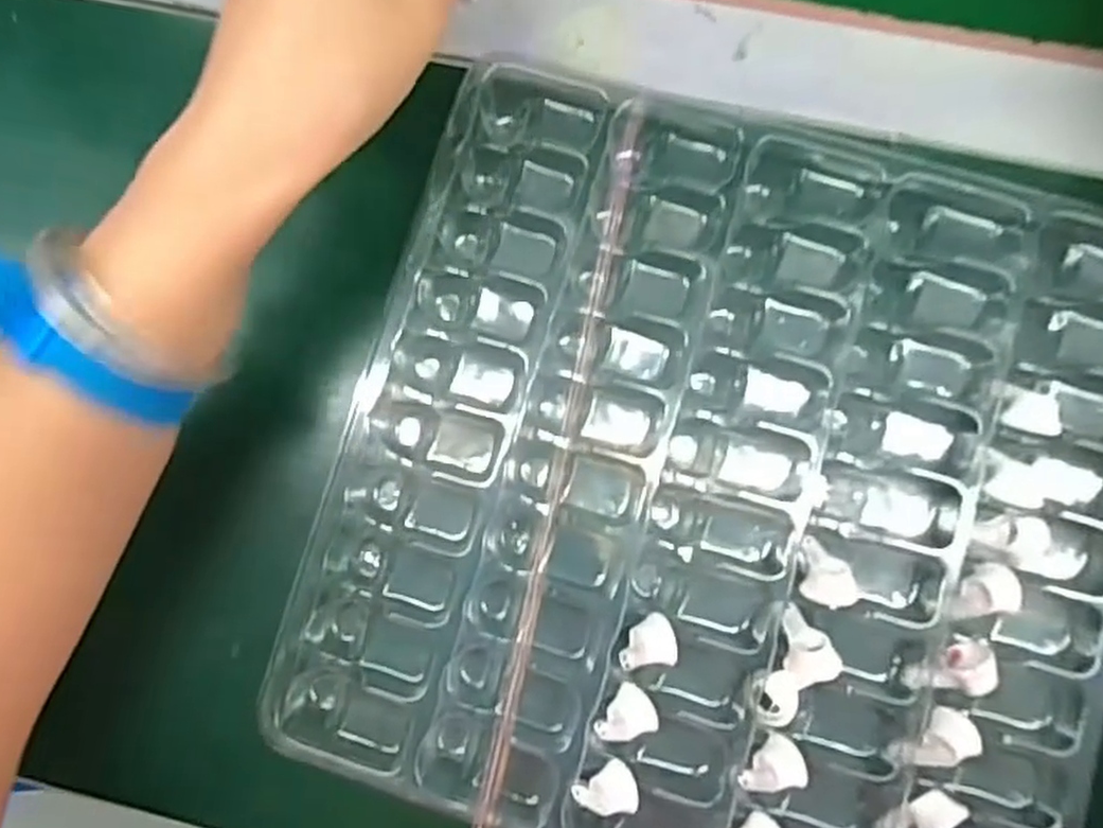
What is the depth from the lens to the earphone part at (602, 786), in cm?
26.5
